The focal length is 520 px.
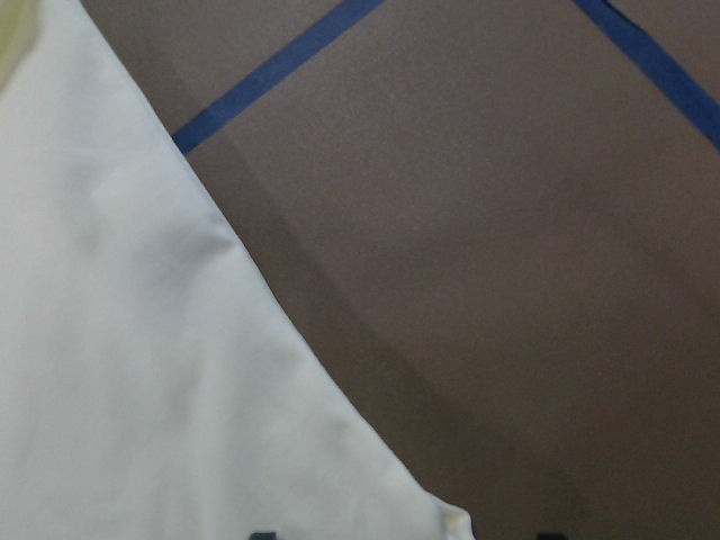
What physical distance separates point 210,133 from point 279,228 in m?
0.046

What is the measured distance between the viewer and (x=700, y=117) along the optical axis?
0.162 metres

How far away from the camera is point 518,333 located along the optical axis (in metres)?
0.162

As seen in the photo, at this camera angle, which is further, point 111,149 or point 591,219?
point 111,149

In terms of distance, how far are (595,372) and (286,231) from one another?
10.9cm

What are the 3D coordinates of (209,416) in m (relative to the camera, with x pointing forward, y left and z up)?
(0.169, 0.049, -0.048)

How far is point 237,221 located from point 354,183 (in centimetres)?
4.3

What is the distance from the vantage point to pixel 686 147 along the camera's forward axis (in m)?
0.161

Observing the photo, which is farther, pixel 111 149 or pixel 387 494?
pixel 111 149

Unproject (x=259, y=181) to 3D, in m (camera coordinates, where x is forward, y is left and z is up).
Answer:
(0.184, 0.036, 0.031)

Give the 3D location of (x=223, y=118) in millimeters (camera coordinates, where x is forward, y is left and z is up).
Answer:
(191, 51, 55)

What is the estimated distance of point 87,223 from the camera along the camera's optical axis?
18.6cm

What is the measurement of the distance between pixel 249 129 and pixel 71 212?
7.0 centimetres

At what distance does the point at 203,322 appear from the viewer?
175mm

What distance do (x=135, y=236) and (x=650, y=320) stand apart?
17.0cm

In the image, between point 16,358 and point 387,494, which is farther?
point 16,358

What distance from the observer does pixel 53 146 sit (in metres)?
0.193

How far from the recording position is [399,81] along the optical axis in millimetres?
181

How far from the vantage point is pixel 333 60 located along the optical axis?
0.187m

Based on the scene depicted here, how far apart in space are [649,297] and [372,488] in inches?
4.00

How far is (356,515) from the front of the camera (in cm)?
15.7
